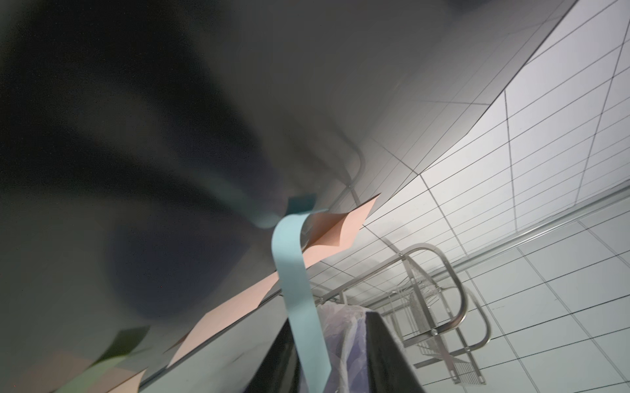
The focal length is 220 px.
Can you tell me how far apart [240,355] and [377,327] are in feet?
1.526

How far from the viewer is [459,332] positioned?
61.6 centimetres

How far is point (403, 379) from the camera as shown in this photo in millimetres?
64

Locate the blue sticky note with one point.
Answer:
[293,272]

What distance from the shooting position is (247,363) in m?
0.437

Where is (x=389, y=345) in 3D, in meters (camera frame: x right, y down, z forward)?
(0.023, 0.048, 0.076)

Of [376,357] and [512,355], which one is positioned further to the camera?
[512,355]

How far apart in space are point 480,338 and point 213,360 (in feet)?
2.383

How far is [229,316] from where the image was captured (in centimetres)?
16.1

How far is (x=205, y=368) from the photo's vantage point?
37.7 cm

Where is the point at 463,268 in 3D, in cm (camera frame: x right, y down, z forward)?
(48.8, 23.1, 75.7)

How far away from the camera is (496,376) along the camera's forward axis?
0.608m

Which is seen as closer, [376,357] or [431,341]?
[376,357]

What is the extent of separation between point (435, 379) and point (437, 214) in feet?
1.718

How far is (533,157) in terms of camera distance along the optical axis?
1.492 feet

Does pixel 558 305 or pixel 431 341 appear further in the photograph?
pixel 558 305

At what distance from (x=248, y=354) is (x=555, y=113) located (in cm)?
70.6

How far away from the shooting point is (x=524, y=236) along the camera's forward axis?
685 millimetres
